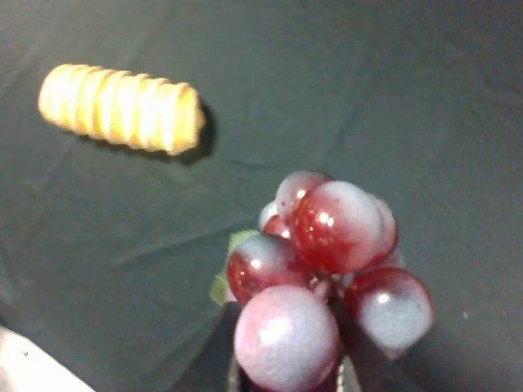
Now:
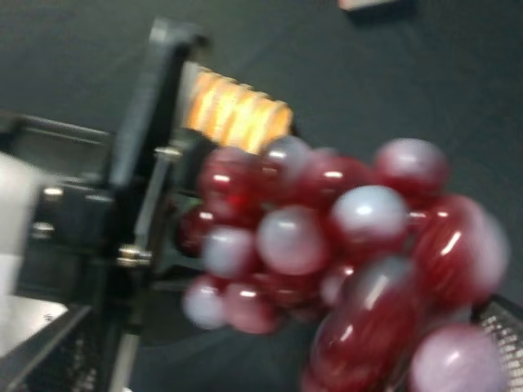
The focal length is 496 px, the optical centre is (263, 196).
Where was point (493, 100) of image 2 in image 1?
[404, 30]
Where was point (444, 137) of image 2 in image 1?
[363, 80]
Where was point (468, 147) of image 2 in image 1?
[389, 84]
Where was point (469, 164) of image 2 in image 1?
[394, 101]
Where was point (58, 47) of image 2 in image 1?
out of view
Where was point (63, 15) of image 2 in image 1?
out of view
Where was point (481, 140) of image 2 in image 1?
[400, 75]
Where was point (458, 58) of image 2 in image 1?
out of view
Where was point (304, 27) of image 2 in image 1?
out of view
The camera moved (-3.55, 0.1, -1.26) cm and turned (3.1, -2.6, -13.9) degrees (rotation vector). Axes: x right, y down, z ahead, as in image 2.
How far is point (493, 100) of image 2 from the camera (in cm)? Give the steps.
Match in image 1: (404, 30)
Lens distortion: small
With the camera's turn undone = (404, 30) rotated by (-3.1, 2.6, 13.9) degrees = (459, 98)
Disparity in x = 459 - 493 = -34 px
Pixels from centre = 459 - 263 = 196 px
Depth = (focal length * move right - pixels from centre * move ahead) / disparity = (496 * (-3.55) - 196 * (-1.26)) / (-34) = (-1760.8 - (-246.96)) / (-34) = -1513.84 / (-34) = 44.5 cm
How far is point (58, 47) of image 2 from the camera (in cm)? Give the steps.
Match in image 1: out of view, so can't triangulate
Depth: about 51.3 cm
